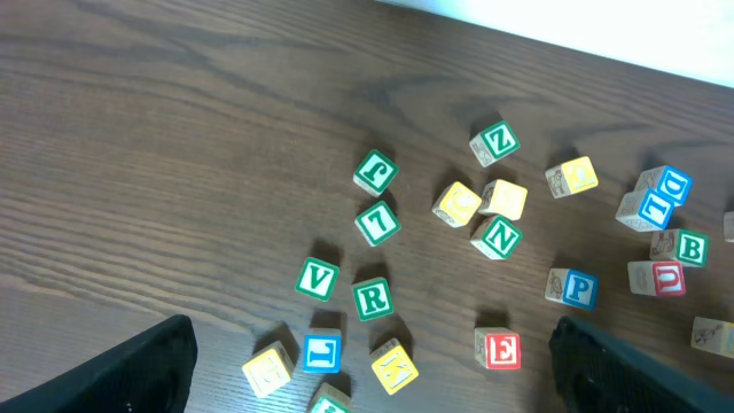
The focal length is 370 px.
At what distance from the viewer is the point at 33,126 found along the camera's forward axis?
34.8 cm

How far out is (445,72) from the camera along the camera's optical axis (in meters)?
0.386

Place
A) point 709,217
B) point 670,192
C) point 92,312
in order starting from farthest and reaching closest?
point 709,217
point 670,192
point 92,312

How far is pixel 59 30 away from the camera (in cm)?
36.3

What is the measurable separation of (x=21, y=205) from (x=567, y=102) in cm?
54.2

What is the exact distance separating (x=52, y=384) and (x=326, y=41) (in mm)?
376

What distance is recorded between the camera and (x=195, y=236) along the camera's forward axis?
34.5cm

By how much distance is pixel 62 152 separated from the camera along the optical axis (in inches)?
13.65

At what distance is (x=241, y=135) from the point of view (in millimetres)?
361

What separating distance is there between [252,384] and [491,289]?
22.9 centimetres

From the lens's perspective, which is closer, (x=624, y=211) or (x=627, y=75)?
(x=624, y=211)

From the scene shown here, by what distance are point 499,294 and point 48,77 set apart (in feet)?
1.583

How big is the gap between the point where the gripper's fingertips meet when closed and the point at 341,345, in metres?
0.233

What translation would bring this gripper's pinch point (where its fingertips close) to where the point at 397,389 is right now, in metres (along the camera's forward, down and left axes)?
(0.216, 0.119, -0.024)

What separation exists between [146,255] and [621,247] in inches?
18.13

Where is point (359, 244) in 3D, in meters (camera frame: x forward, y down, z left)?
(0.355, 0.036, 0.010)

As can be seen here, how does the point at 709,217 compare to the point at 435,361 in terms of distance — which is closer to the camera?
the point at 435,361

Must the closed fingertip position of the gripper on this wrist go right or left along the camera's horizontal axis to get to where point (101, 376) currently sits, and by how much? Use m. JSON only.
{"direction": "left", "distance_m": 0.047}

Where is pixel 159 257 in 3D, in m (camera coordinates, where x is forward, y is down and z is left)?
(0.340, 0.047, 0.192)

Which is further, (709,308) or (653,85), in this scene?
(653,85)

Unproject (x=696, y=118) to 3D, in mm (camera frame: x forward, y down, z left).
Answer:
(401, -96, -356)

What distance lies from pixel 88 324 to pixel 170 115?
0.203 m

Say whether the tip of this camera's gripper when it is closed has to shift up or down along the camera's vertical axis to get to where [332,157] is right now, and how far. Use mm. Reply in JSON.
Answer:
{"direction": "up", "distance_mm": 81}

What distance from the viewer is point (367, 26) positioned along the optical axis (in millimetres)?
387

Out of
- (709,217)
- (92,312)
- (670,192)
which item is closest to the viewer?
(92,312)

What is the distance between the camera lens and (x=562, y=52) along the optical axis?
40.0 cm

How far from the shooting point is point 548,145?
383 mm
